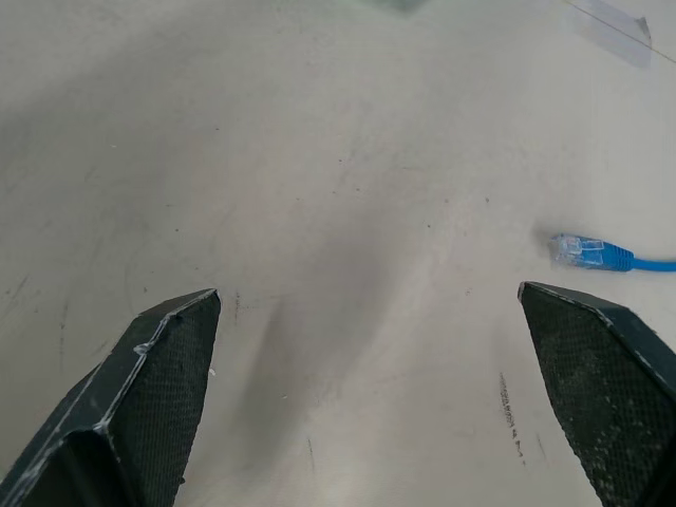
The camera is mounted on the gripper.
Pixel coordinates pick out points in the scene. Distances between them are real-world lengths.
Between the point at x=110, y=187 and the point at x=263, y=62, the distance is 3.5 inches.
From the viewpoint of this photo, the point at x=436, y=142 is 7.4 inches away.
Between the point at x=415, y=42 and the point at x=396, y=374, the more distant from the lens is the point at x=415, y=42.
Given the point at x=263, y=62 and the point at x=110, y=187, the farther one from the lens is the point at x=263, y=62.
